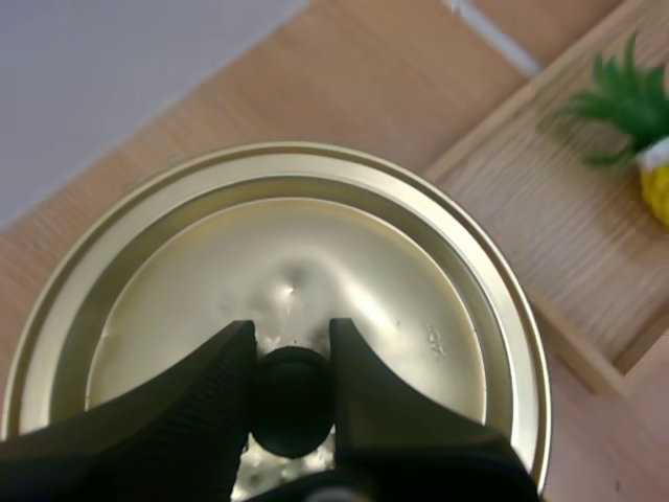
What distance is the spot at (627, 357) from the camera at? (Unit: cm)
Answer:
22.3 cm, roughly.
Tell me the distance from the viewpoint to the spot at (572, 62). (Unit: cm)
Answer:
Close to 25.1 cm.
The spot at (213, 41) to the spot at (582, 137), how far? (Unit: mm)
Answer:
248 mm or so.
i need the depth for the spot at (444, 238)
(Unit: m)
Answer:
0.167 m or so.
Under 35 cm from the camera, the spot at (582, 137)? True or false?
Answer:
true
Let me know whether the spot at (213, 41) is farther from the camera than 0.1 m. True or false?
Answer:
true
